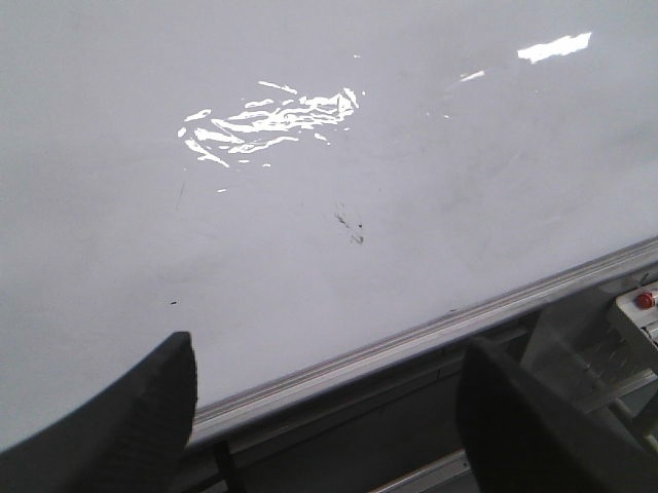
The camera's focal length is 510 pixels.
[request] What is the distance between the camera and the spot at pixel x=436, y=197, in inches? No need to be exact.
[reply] about 13 in
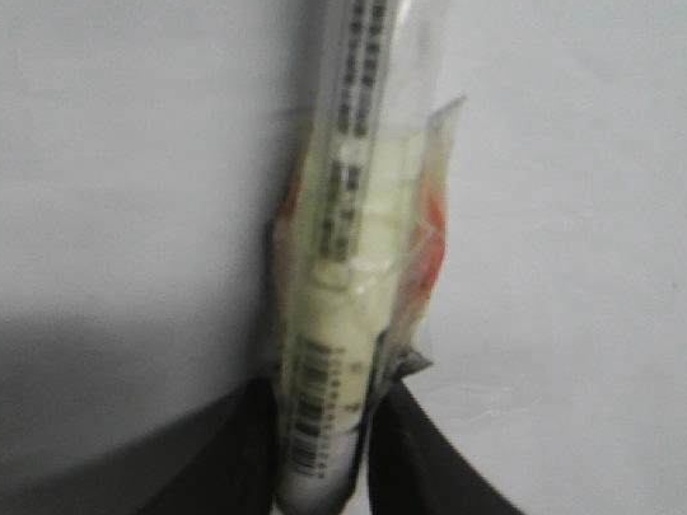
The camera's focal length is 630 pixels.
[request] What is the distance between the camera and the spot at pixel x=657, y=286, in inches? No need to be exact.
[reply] about 5 in
